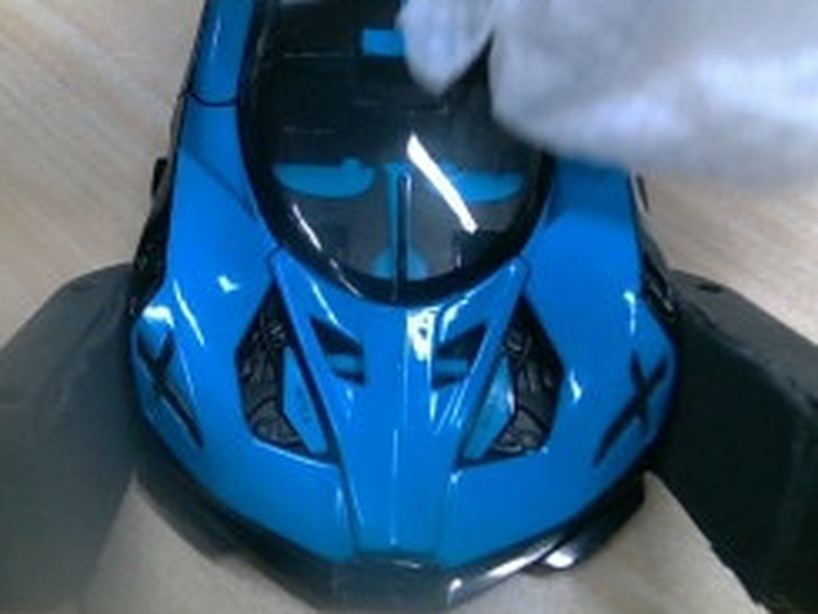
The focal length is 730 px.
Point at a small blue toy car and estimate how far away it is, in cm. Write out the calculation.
Pixel: (405, 365)
Endpoints: (327, 600), (470, 72)
Apparent size = sqrt((470 - 327)^2 + (600 - 72)^2) = 547 px
Actual size: about 6.1 cm
Distance = focal length * actual size / apparent size = 730 * 6.1 / 547 = 8.1 cm
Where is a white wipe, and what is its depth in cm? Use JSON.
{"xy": [676, 45], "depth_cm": 8.0}
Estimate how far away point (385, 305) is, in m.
0.08
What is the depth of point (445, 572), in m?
0.07
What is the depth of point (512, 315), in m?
0.08
